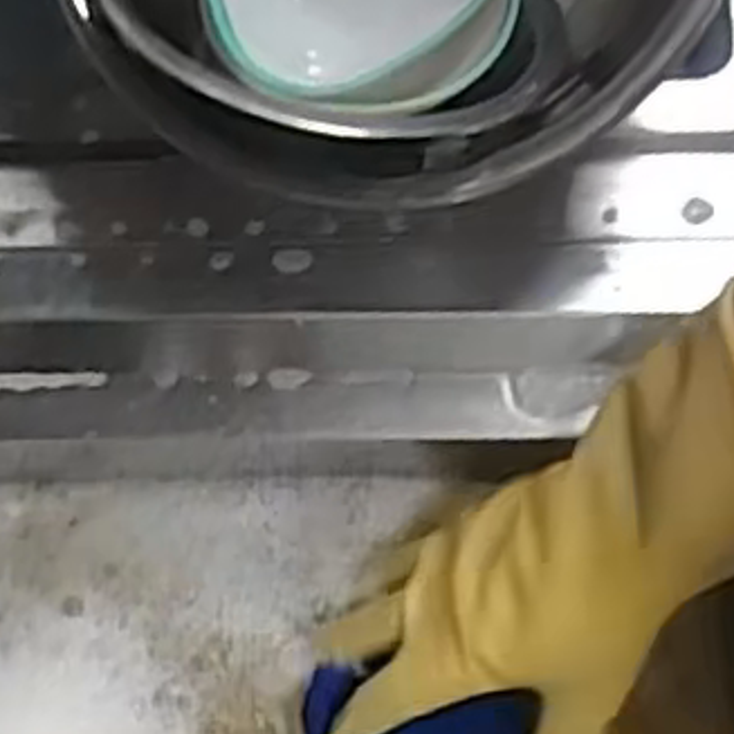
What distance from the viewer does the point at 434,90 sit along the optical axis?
551mm

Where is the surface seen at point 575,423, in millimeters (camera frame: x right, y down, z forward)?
(82, 22, 590)

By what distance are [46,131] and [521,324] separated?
0.710ft

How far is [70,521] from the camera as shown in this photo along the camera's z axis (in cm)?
67.2

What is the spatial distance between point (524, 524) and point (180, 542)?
17.0cm

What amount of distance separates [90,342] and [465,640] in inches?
7.37

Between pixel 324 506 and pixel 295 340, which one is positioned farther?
pixel 324 506

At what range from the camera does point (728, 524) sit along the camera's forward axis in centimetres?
50.0

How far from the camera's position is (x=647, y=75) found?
0.507m

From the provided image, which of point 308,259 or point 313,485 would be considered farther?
point 313,485

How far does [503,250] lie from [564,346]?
0.046m

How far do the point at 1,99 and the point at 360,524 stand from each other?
0.786 ft

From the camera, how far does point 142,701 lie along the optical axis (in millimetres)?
647

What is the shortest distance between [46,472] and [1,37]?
25.1 cm

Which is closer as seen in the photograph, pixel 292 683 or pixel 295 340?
pixel 295 340

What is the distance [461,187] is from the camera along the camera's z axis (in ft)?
1.677

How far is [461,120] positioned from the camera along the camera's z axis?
0.512 metres

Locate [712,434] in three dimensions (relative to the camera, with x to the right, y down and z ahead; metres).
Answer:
(0.115, 0.022, 0.496)

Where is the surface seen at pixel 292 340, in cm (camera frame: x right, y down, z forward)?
(-2.9, -1.1, 59.1)

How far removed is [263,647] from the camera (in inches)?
25.75

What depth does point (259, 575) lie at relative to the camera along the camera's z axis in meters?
0.660
